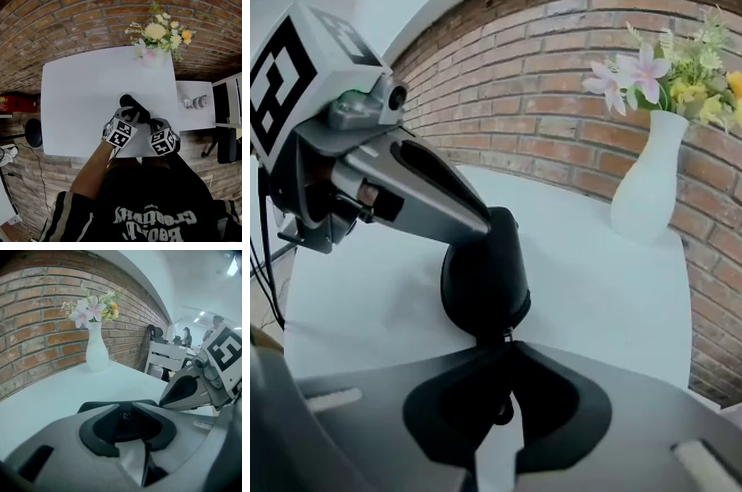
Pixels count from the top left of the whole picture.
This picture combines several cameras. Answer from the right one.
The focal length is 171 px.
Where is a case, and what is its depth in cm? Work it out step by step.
Location: (486, 275)
Edges: (440, 284), (523, 268)
Size in the image = √((523 − 440)² + (284 − 268)²) = 85 px
True size ≈ 6.9 cm
Depth = focal length × true size ÷ size in the image = 171 × 6.9 ÷ 85 = 13.9 cm
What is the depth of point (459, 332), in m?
0.136
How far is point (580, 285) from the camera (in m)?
0.182
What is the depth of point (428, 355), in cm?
11.8
